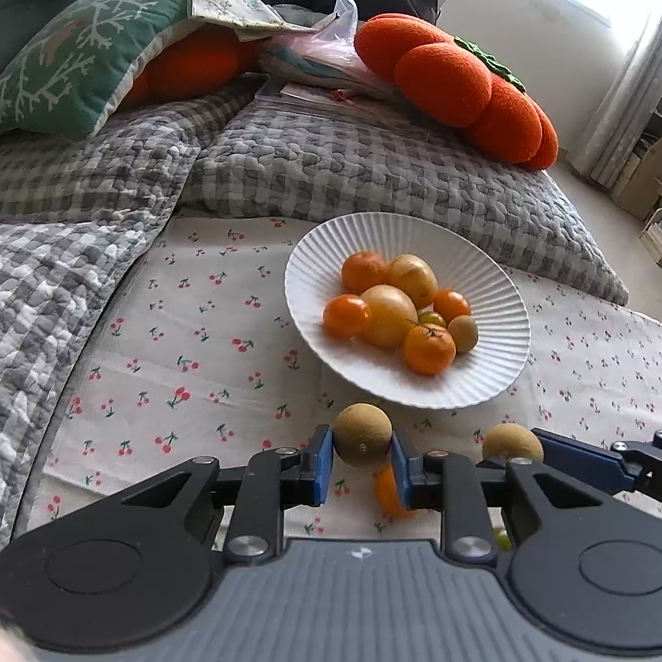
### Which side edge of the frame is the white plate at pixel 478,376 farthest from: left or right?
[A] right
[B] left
[B]

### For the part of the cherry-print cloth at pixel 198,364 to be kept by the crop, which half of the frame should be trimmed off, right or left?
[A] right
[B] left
[A]

